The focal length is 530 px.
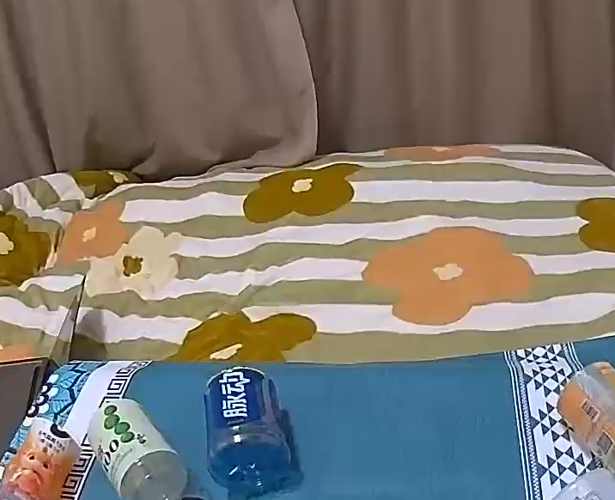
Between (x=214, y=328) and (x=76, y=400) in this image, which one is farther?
(x=214, y=328)

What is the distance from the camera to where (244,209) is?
1.24 meters

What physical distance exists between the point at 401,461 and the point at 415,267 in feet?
1.88

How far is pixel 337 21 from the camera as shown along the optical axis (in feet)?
4.56

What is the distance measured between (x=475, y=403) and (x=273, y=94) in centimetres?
116.1

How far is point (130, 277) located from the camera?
1.13m

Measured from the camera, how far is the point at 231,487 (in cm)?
38.8

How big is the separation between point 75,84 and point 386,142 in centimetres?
99.1

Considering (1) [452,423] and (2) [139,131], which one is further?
(2) [139,131]

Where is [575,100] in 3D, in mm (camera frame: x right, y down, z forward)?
(758, -480, 1388)

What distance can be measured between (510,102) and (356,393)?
1239 millimetres

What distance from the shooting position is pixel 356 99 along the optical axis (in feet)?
4.89

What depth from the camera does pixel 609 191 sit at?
1.08m

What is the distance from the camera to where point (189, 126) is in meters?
1.55

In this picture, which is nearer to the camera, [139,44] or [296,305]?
[296,305]

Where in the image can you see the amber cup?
(613, 421)

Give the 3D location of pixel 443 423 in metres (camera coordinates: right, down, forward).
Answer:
(0.113, 0.145, 0.417)

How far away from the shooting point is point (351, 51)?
1.43 metres
